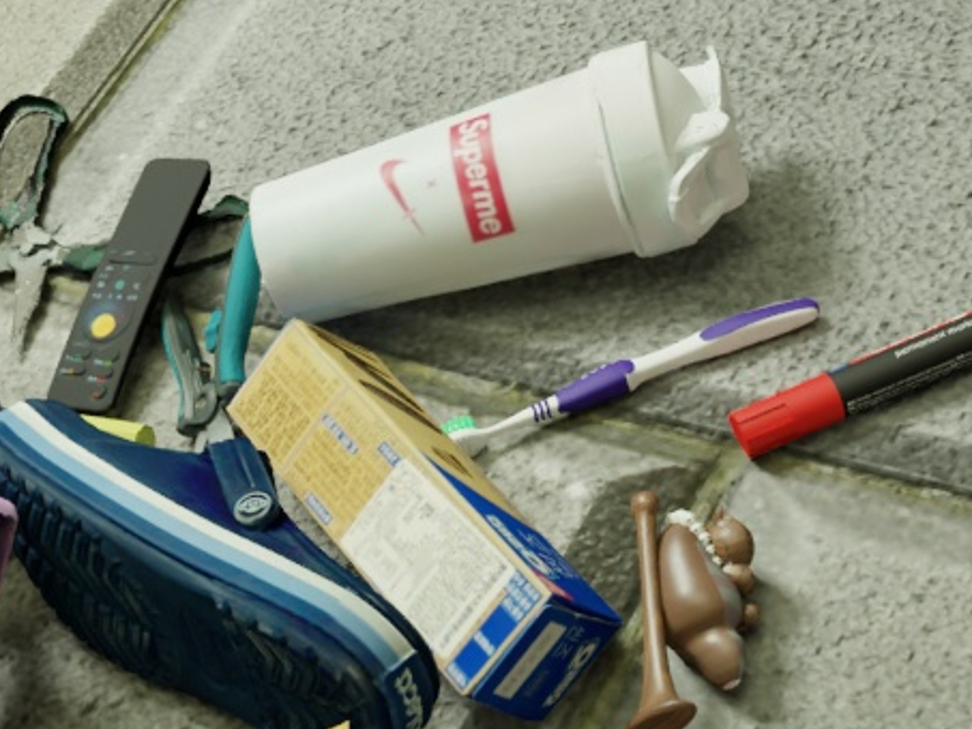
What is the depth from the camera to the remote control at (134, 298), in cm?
99.5
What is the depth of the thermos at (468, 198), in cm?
91.0
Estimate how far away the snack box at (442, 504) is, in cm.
83.0
